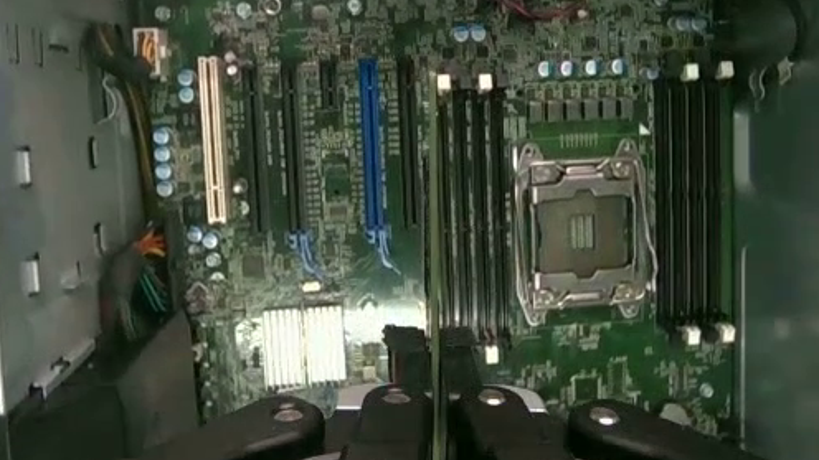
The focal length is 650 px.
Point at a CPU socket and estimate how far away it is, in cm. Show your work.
Location: (582, 228)
Edge pixels: (579, 161), (586, 306)
Apparent size = sqrt((586 - 579)**2 + (306 - 161)**2) = 145 px
Real size ~ 8.3 cm
Distance from the camera = focal length * real size / apparent size = 650 * 8.3 / 145 = 37.2 cm
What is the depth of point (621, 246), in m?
0.371
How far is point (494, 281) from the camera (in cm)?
36.6
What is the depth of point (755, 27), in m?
0.349
